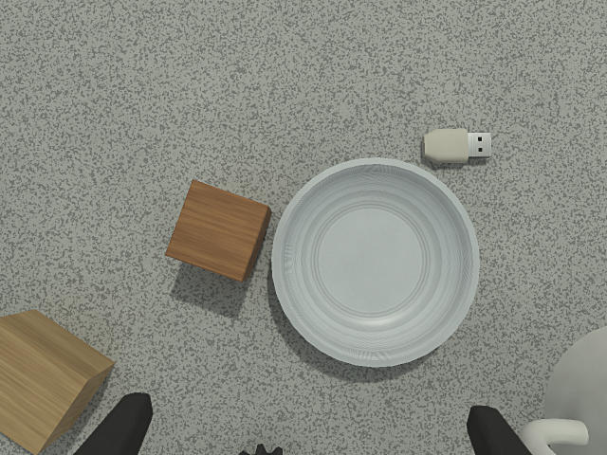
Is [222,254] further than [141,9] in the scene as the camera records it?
No

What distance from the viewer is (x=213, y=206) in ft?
0.602

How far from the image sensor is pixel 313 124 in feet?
0.722

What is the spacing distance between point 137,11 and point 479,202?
0.194 m

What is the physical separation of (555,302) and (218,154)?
18.1 centimetres

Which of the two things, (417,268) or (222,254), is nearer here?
(222,254)

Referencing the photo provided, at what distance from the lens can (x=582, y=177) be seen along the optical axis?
0.222m

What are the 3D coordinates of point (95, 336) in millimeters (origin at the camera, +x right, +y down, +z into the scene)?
(-99, 52, 212)

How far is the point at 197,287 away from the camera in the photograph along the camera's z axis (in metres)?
0.215

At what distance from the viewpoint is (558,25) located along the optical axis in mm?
226

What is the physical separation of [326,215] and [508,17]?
0.138m

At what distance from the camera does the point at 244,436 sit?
212mm

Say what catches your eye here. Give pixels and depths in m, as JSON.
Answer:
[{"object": "cube", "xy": [219, 231], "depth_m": 0.183}, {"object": "bowl", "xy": [376, 262], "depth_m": 0.213}, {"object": "block", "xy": [44, 378], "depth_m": 0.183}, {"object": "plug", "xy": [455, 145], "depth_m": 0.214}]

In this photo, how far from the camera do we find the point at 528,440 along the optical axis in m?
0.168

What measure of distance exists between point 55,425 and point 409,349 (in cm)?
15.2

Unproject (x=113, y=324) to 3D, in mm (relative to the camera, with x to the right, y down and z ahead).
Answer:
(-91, 47, 213)

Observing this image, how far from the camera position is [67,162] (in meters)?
0.216

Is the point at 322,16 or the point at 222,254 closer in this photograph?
the point at 222,254
